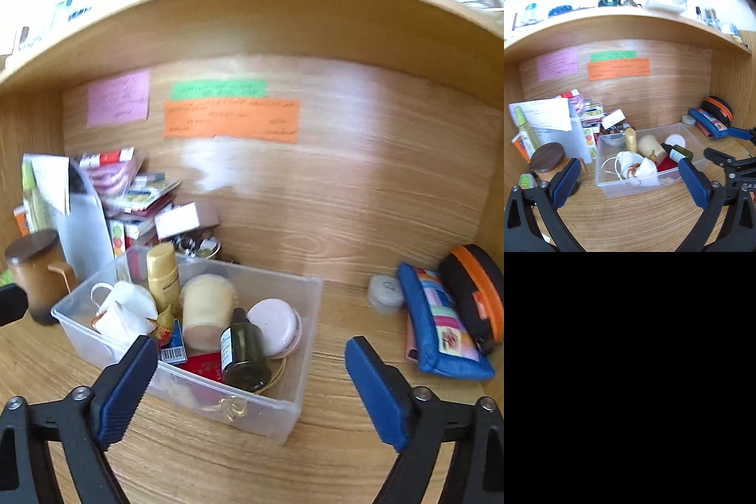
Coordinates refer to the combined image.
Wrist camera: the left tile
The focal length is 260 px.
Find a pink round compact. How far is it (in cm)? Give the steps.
Pixel: (275, 325)
Endpoints: (266, 298), (290, 352)
Apparent span = √((290 − 266)² + (352 − 298)²) = 59 px
True span ≈ 6.2 cm
Distance from the camera = focal length × true span / apparent span = 260 × 6.2 / 59 = 27.3 cm
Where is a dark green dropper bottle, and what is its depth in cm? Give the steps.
Pixel: (243, 348)
Endpoints: (220, 352), (263, 347)
Apparent span = √((263 − 220)² + (352 − 347)²) = 43 px
True span ≈ 3.7 cm
Distance from the camera = focal length × true span / apparent span = 260 × 3.7 / 43 = 22.4 cm
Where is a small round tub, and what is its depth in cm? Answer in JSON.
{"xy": [384, 293], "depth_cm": 35.2}
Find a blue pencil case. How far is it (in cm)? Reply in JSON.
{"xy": [439, 324], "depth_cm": 23.9}
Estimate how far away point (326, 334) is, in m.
0.318
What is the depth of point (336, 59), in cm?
24.2
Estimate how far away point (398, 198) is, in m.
0.324
